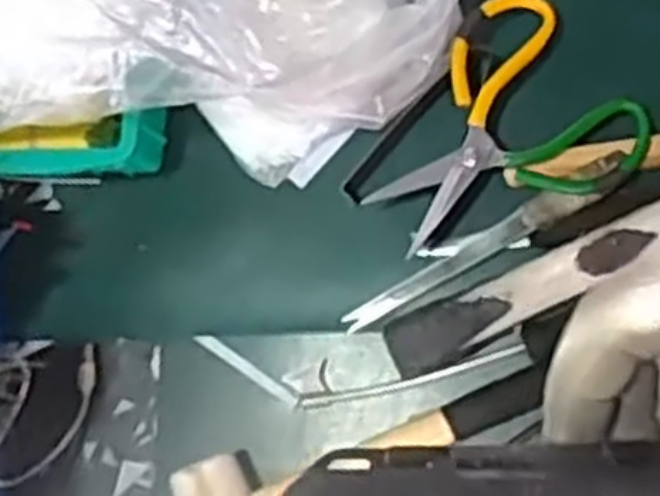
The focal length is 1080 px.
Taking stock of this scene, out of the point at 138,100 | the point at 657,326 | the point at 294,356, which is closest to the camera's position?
the point at 657,326

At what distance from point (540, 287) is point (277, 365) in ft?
0.605

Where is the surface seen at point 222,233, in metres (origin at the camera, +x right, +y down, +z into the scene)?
(-0.072, -0.011, 0.758)

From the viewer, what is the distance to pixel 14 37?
1.996ft

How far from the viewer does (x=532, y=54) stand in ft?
2.336

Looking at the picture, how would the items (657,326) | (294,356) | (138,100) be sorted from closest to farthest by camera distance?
1. (657,326)
2. (138,100)
3. (294,356)

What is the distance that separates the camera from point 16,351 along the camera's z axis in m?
0.776

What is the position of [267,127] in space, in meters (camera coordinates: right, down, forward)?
(-0.042, -0.084, 0.754)

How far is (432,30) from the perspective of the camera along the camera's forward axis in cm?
69.6

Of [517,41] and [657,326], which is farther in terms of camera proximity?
[517,41]

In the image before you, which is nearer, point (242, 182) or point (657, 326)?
point (657, 326)

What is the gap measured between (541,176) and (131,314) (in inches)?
11.40

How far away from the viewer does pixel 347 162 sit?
743mm

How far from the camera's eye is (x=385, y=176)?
0.724 metres

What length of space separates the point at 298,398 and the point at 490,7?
289 millimetres

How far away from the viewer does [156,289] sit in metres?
0.758

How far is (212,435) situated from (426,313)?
166 millimetres

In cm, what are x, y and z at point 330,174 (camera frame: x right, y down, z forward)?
(0.1, -5.1, 74.6)

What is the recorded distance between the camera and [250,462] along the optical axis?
737 millimetres

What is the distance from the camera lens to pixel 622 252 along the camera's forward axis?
664 mm

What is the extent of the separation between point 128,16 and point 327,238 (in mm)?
241

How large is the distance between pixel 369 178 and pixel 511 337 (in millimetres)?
141

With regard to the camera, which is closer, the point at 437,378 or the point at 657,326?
the point at 657,326
